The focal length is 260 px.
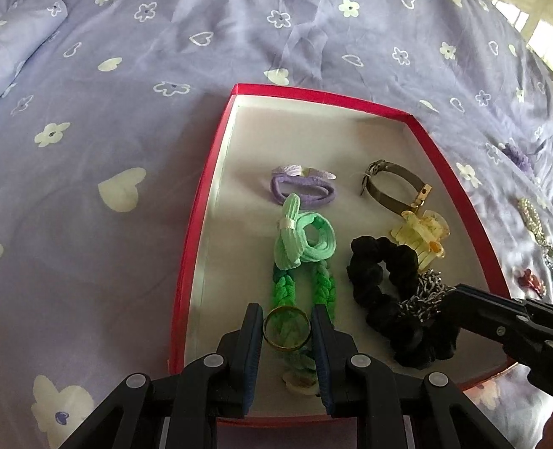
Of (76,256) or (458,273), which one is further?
(458,273)

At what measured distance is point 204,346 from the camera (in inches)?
4.49

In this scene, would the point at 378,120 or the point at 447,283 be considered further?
the point at 378,120

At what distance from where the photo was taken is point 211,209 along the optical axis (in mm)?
165

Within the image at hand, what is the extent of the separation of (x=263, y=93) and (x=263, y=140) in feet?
0.236

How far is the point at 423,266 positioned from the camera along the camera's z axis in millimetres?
142

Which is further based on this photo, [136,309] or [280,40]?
[280,40]

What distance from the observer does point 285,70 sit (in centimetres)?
32.2

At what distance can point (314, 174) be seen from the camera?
187 millimetres

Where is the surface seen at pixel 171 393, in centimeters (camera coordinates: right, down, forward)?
(-3.3, 5.1, 6.3)

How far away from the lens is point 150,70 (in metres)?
0.263

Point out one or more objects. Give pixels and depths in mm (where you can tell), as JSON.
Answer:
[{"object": "pearl clip", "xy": [530, 214]}, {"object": "gold ring", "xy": [286, 329]}, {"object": "green braided band", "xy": [283, 289]}, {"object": "red-rimmed tray", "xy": [197, 239], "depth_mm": 133}, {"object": "purple hair tie", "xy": [302, 186]}, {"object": "purple scrunchie", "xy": [517, 155]}]

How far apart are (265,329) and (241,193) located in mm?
101

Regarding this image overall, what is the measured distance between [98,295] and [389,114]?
32.6 centimetres

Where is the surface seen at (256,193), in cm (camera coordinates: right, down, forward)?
(-1.4, -2.2, 18.5)

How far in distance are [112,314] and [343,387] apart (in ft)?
0.378

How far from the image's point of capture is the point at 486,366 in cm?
11.2

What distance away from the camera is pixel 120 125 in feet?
0.653
